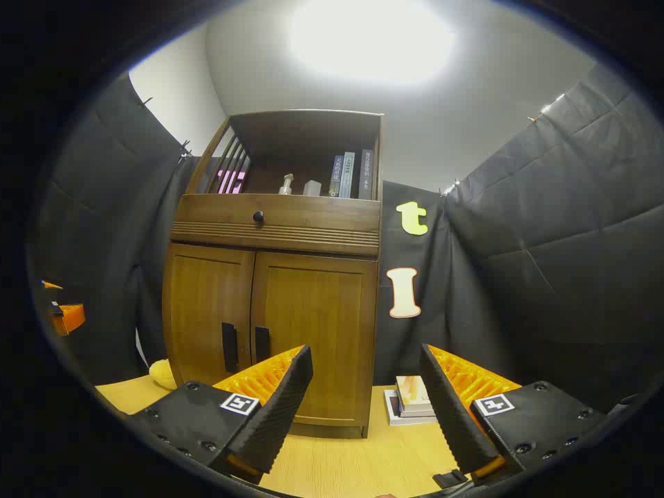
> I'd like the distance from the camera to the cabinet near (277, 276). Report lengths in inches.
About 18.4 inches
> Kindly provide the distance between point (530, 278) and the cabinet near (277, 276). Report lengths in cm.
About 79.2 centimetres
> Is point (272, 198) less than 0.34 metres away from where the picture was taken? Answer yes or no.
No
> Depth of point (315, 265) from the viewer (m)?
About 0.471 metres
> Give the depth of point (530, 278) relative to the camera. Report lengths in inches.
About 20.6 inches
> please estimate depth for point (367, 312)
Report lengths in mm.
About 443 millimetres
